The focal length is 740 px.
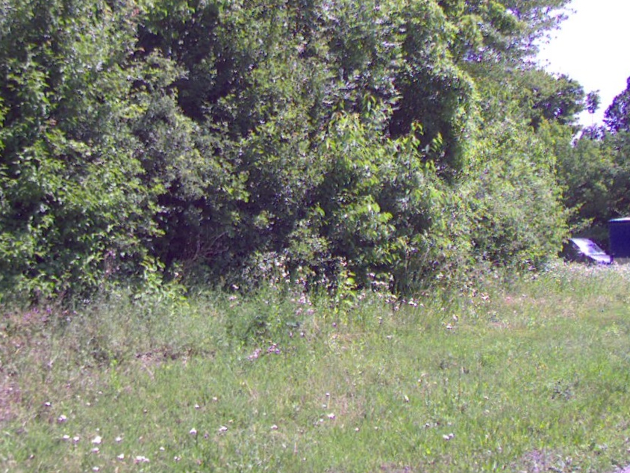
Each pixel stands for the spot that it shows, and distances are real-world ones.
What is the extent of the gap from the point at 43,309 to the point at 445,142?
931 cm

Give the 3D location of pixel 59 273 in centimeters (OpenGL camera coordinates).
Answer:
(-242, -34, -677)

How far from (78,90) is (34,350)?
101 inches

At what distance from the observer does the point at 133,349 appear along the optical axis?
6888 mm

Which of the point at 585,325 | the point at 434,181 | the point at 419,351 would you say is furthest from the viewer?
the point at 434,181

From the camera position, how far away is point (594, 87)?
79111 millimetres

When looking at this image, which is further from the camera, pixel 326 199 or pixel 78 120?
pixel 326 199

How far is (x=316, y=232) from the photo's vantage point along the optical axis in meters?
11.1

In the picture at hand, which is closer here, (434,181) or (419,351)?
(419,351)

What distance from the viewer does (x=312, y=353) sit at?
795 centimetres

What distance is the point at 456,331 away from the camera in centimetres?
1060

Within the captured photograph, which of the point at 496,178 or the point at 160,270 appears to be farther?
the point at 496,178

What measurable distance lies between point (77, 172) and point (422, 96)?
7957 mm

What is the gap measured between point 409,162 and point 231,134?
3.47 metres

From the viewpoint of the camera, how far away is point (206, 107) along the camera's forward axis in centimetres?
950

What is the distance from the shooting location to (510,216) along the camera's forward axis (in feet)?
56.0

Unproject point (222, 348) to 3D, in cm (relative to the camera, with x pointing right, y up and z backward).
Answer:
(-94, -110, -754)

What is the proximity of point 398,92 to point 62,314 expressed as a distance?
28.5ft

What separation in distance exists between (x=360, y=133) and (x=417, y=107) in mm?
3601

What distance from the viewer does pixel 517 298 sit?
13.8 m

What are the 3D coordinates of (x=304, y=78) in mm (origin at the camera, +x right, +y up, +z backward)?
(-180, 2141, -10608)

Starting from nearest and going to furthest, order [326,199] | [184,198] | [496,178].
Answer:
[184,198] → [326,199] → [496,178]

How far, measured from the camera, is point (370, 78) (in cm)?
1260
